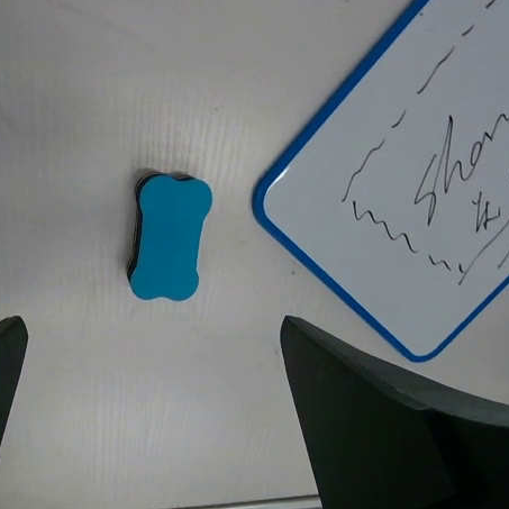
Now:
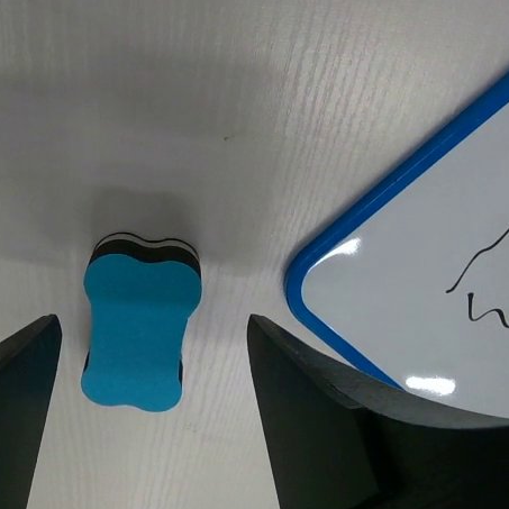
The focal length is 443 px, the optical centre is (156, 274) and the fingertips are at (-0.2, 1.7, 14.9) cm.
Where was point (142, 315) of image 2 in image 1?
[175, 220]
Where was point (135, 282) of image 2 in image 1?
[172, 195]
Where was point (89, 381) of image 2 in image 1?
[136, 279]
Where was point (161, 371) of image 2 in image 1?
[185, 264]
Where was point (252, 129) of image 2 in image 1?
[230, 103]
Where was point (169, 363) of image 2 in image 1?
[191, 257]
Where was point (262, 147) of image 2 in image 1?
[236, 113]
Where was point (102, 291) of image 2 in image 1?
[151, 203]
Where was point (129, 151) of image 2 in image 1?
[161, 118]
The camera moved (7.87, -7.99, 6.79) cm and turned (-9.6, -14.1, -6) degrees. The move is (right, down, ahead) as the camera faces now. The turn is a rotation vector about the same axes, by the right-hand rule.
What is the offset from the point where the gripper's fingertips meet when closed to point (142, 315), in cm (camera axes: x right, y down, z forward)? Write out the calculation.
Match in image 1: (175, 220)
Lens distortion: small
With the camera's turn undone = (175, 220) rotated by (9.6, 14.1, 6) degrees = (301, 146)
Shift in y = 146 - 315 = -169 px
Pixels from centre = 146 - 274 = -128 px
Depth = (focal length · move down - pixels from centre · move ahead) / shift = (443 · (-7.99) - (-128) · 6.79) / (-169) = (-3539.57 - (-869.12)) / (-169) = -2670.45 / (-169) = 15.8 cm
Right of the camera = (x - centre x) · depth / focal length = (142 - 156) · 15.8 / 443 = -0.5 cm
Down from the camera = (y - centre y) · depth / focal length = (315 - 274) · 15.8 / 443 = 1.5 cm
Offset = (right, down, depth) - fingertips = (-0.5, 1.5, 15.8) - (-0.2, 1.7, 14.9) = (-0.3, -0.2, 0.9) cm
Would closing now pinch that exact spot? maybe
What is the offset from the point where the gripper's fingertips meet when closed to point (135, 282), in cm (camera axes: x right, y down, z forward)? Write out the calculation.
Match in image 1: (172, 195)
Lens distortion: small
With the camera's turn undone = (172, 195) rotated by (9.6, 14.1, 6) degrees = (301, 118)
Shift in x = 301 - 135 = 166 px
Pixels from centre = 301 - 156 = 145 px
Depth = (focal length · move right - pixels from centre · move ahead) / shift = (443 · 7.87 - 145 · 6.79) / 166 = (3486.41 - 984.55) / 166 = 2501.86 / 166 = 15.1 cm
Right of the camera = (x - centre x) · depth / focal length = (135 - 156) · 15.1 / 443 = -0.7 cm
Down from the camera = (y - centre y) · depth / focal length = (282 - 274) · 15.1 / 443 = 0.3 cm
Offset = (right, down, depth) - fingertips = (-0.7, 0.3, 15.1) - (-0.2, 1.7, 14.9) = (-0.5, -1.4, 0.2) cm
Would closing now pinch that exact spot? maybe
